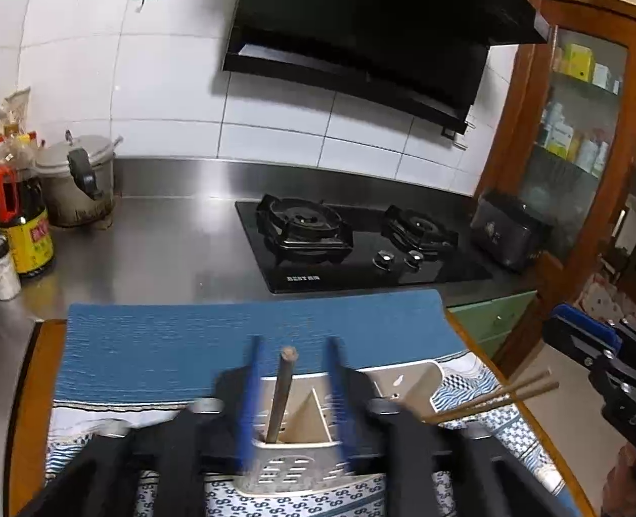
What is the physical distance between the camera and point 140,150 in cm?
74.8

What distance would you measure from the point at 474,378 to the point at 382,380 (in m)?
0.307

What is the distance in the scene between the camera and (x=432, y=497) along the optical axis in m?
0.046

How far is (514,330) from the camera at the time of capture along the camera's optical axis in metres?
1.161

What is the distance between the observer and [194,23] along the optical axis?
60.8cm

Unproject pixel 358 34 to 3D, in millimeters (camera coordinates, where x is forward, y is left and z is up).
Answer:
(722, -129, 641)

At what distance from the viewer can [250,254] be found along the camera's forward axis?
0.679 m

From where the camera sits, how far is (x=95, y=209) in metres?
0.601

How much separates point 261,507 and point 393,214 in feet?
3.018

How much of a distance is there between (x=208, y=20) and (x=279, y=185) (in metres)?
0.560

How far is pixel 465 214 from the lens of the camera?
1376 mm

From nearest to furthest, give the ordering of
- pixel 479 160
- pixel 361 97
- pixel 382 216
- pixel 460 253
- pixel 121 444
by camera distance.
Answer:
pixel 121 444 < pixel 361 97 < pixel 460 253 < pixel 382 216 < pixel 479 160

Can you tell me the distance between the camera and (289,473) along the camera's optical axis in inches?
8.58

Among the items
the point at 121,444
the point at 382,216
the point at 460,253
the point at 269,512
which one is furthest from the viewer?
the point at 382,216

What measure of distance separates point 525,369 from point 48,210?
6.439 ft

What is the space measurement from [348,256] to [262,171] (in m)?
0.380

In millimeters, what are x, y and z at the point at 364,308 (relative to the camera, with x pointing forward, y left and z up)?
(542, -83, -88)

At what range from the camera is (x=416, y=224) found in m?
0.979

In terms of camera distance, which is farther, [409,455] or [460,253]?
[460,253]

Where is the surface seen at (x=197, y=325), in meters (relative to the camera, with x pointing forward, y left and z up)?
(0.423, 0.174, -0.096)

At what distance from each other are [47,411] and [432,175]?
1.370m

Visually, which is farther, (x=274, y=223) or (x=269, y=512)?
(x=274, y=223)

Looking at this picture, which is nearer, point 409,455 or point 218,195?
point 409,455
